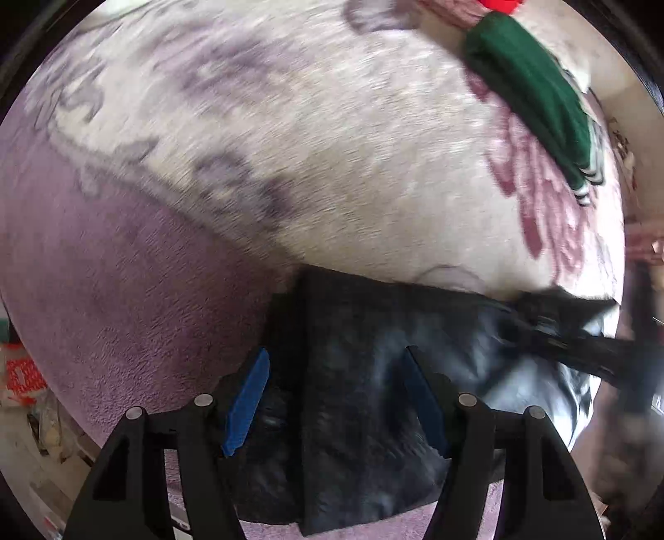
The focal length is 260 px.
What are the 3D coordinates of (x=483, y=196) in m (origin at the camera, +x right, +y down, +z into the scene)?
(0.184, -0.096, 0.243)

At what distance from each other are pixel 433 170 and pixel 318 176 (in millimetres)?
126

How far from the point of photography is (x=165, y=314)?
0.19 meters

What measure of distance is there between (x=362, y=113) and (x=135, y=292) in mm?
299

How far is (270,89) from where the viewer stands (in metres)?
0.21

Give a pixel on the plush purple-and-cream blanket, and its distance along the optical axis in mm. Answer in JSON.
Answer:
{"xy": [290, 145], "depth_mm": 219}

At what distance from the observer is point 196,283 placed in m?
0.20

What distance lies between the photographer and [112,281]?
0.582ft

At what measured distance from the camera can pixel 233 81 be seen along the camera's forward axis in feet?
0.67

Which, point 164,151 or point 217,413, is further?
point 164,151

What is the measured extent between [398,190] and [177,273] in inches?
8.73

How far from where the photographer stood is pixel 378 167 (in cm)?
23.0

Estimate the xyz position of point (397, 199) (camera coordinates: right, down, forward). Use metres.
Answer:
(0.068, -0.076, 0.229)

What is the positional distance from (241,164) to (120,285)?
6.57 inches

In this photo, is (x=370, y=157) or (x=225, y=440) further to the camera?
(x=370, y=157)

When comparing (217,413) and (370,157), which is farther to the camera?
(370,157)

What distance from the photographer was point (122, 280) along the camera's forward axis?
181mm

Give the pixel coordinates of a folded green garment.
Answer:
(535, 96)

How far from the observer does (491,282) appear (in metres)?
0.23
